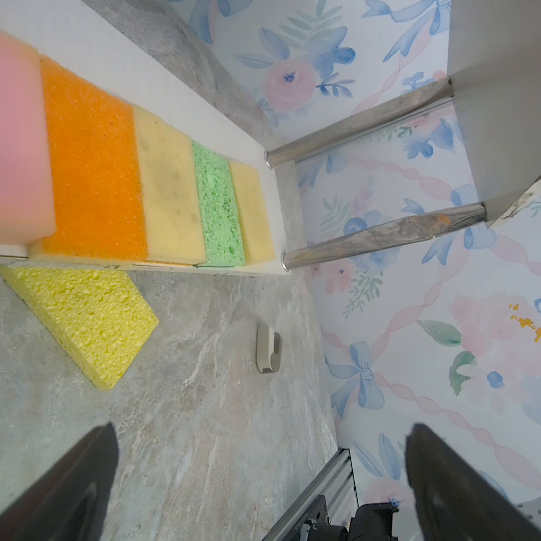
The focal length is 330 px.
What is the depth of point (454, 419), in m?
0.688
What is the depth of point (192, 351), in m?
0.386
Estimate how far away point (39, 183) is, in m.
0.172
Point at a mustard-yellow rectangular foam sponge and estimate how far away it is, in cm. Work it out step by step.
Pixel: (253, 217)
Endpoints: (244, 165), (261, 261)
Apparent size = √((261 − 244)² + (261 − 165)²) = 97 px
True size ≈ 11.4 cm
Depth = focal length × true size ÷ apparent size = 330 × 11.4 ÷ 97 = 38.8 cm
